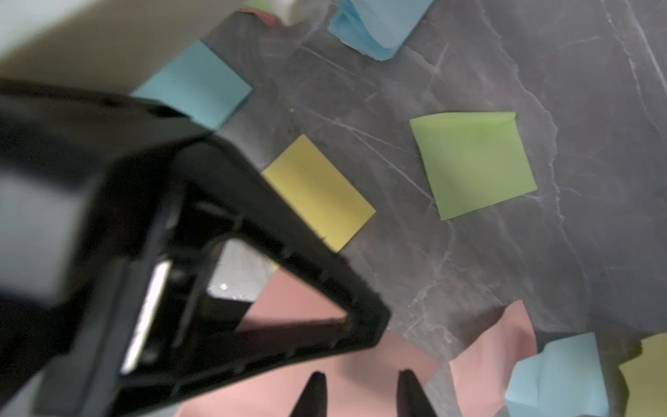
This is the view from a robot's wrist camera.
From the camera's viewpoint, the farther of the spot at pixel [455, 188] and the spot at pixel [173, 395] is the spot at pixel [455, 188].
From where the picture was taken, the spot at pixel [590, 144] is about 0.207 meters away.
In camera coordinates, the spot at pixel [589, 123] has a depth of 0.209 meters.
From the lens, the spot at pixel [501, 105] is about 0.217 meters away.
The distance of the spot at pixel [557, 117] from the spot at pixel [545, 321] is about 0.138 meters.
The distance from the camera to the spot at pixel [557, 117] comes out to 0.212 meters.
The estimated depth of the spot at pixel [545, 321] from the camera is 0.198 meters.
